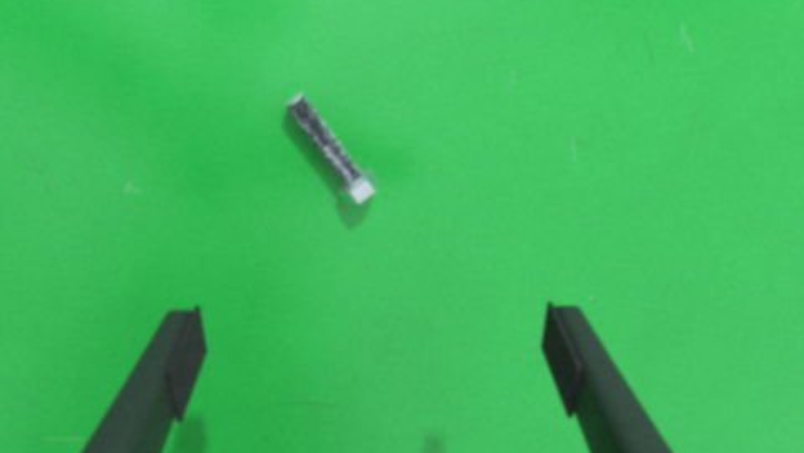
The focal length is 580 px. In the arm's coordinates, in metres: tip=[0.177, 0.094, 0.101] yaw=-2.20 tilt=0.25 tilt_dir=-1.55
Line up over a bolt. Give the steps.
Bolt: at (334, 153)
Where the gripper would land: (336, 230)
Gap right in the picture: about 0.000 m
Gap up in the picture: about 0.024 m
Picture right, in the arm's axes = (cos(yaw), sin(yaw)) = (cos(-2.20), sin(-2.20)) = (-0.589, -0.808)
Picture up, in the arm's axes = (-sin(yaw), cos(yaw)) = (0.808, -0.589)
Move = gap right * picture right + gap up * picture up = 0.000 * (-0.589, -0.808) + 0.024 * (0.808, -0.589) = (0.019, -0.014) m
Goal = tip + move = (0.177, 0.094) + (0.019, -0.014) = (0.196, 0.080) m
Length of the move = sqrt(0.019^2 + (-0.014)^2) = 0.024 m
Lined up already (within 0.02 m)? 0.024 >= 0.02, so no
